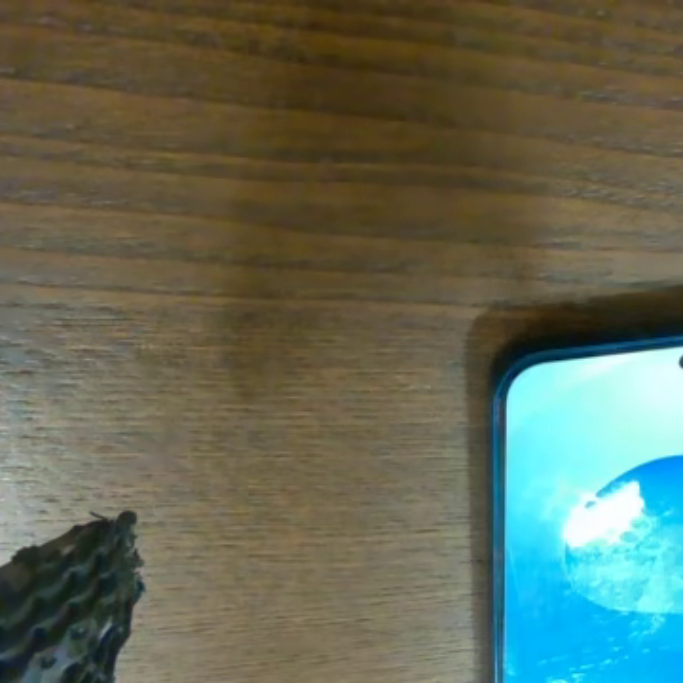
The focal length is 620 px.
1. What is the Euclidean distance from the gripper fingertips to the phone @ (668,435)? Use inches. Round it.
approximately 2 in
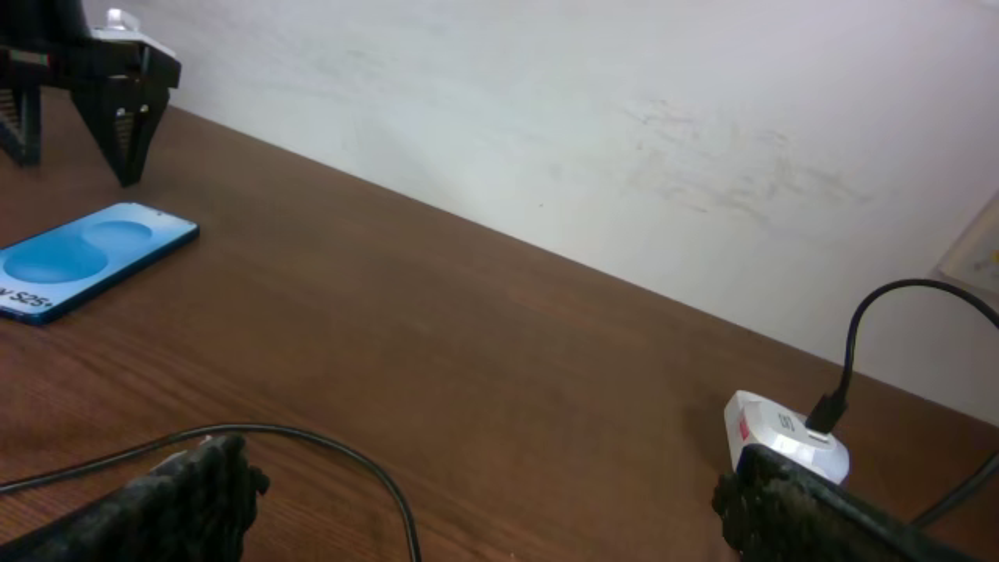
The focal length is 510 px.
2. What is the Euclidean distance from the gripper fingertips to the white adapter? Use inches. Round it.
approximately 12 in
